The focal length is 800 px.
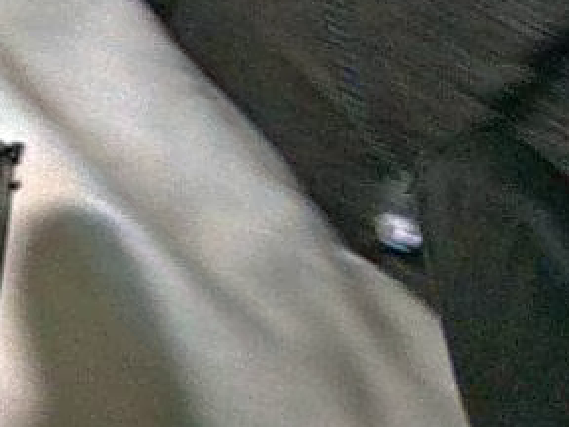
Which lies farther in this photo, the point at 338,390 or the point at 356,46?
the point at 356,46

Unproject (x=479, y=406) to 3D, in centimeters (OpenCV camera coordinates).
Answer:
(2.0, 2.0, 9.2)

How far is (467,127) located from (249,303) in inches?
2.12

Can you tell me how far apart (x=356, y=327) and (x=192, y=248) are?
0.097 feet

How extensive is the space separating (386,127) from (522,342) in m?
0.099

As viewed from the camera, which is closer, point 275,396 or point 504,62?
point 275,396

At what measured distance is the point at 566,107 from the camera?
5.22 inches

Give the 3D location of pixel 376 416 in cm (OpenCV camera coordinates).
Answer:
(1.2, 2.7, 11.8)

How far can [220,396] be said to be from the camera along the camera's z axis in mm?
111

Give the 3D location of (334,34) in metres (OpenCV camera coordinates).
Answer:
(0.012, -0.044, 0.201)

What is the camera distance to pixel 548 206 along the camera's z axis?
8.3cm

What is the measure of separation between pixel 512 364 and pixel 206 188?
3.75 inches

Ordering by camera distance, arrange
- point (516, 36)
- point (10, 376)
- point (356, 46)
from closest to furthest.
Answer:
point (10, 376)
point (516, 36)
point (356, 46)

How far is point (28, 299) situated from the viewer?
0.362 ft

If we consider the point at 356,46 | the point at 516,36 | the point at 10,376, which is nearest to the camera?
the point at 10,376

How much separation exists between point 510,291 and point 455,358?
0.017 metres

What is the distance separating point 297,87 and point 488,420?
145 millimetres

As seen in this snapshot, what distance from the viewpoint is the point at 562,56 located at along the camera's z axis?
132mm

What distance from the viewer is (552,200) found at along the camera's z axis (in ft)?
0.278

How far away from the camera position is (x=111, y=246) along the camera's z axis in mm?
125

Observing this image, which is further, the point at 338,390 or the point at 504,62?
the point at 504,62

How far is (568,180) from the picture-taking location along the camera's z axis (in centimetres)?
9.0

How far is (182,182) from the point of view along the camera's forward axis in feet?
0.545
